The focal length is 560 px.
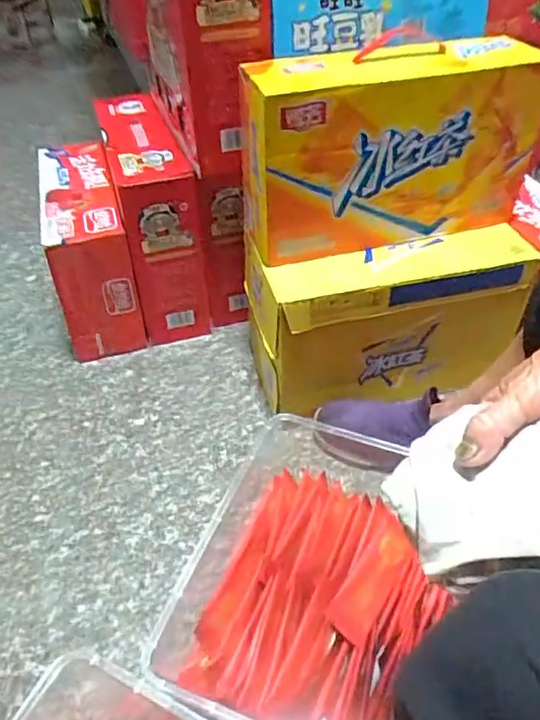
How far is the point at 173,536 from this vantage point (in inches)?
27.76

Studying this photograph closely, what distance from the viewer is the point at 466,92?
0.636 meters

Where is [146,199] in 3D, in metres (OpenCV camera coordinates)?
(-0.180, -0.234, 0.818)

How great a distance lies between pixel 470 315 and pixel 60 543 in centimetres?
61.0

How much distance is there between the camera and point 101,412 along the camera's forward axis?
2.862 feet

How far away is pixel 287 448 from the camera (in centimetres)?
79.1

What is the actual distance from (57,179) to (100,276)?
0.787ft

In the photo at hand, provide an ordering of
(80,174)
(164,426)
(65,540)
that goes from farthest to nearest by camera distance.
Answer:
(80,174)
(164,426)
(65,540)

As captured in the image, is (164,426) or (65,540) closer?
(65,540)

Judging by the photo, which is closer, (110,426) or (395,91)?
(395,91)

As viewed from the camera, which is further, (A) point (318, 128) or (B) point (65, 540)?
(B) point (65, 540)

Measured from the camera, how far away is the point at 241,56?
2.322 ft

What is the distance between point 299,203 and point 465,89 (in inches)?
8.77

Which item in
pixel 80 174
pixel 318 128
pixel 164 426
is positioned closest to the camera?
pixel 318 128

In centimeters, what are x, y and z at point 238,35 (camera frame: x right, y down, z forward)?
(-3.9, -39.7, 68.9)

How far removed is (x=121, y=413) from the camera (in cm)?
86.6

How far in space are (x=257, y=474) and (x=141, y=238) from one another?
0.391m

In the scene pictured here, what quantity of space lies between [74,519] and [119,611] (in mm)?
150

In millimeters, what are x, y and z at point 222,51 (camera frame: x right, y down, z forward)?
(-58, -382, 697)

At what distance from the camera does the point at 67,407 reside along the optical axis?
0.885m

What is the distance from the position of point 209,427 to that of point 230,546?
201 mm

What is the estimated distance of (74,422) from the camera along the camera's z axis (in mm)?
856

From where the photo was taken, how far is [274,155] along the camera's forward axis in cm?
61.9
